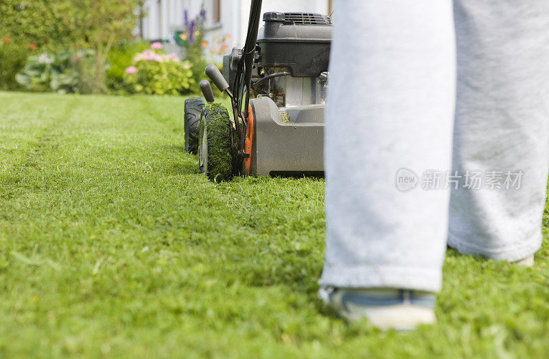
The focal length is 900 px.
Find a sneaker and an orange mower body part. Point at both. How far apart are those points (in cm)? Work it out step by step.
Sneaker: pixel (381, 306), depth ≈ 143.5 cm
Orange mower body part: pixel (248, 142), depth ≈ 245.5 cm
Gap in the image plane ≈ 38.6 cm
Depth gap = 245.5 - 143.5 = 102.0 cm
Total distance = √(gap in the image plane² + depth gap²) = √(38.6² + 102.0²) = 109.1 cm
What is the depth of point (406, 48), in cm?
143.1
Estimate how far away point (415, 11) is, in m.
1.430
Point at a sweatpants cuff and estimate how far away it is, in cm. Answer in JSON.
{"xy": [383, 277], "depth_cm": 141.7}
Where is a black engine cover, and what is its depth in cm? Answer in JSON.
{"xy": [296, 42], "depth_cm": 257.9}
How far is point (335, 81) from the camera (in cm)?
146.6
